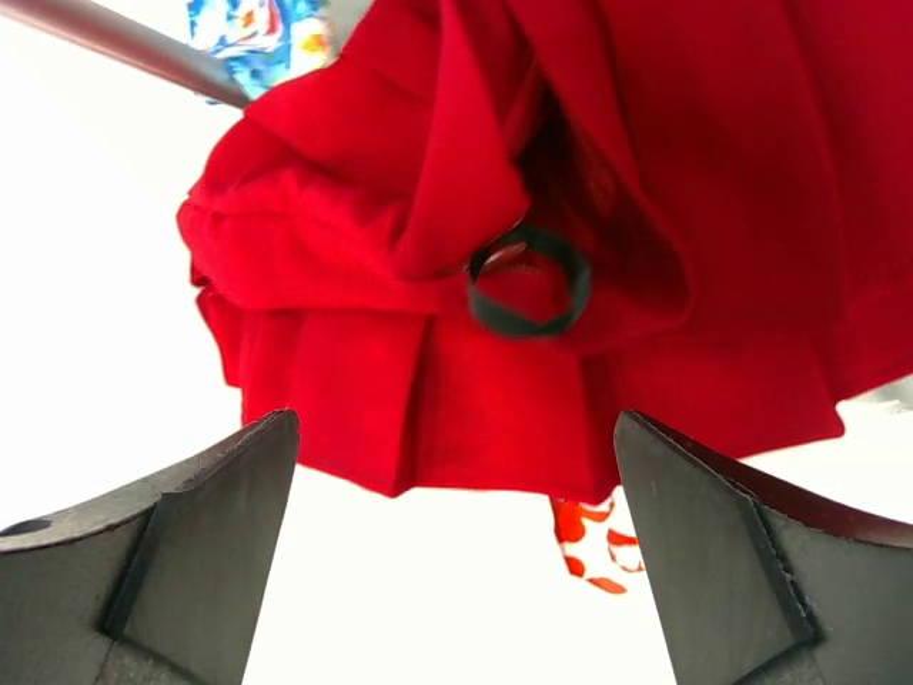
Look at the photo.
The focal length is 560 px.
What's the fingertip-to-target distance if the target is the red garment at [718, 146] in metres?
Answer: approx. 0.110 meters
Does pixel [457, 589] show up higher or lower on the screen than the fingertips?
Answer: lower
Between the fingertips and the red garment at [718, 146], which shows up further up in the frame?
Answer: the red garment at [718, 146]
